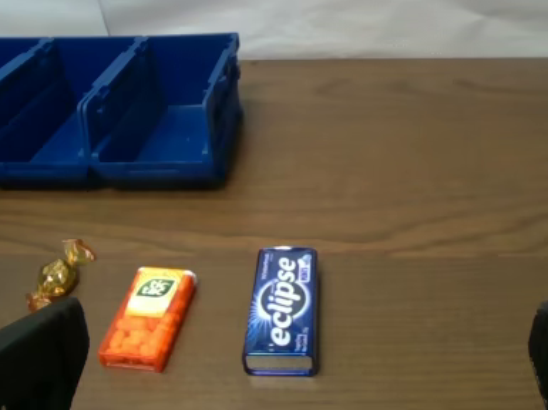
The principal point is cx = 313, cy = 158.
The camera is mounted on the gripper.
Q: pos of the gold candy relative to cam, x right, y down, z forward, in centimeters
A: -17.0, 7.8, 30.8
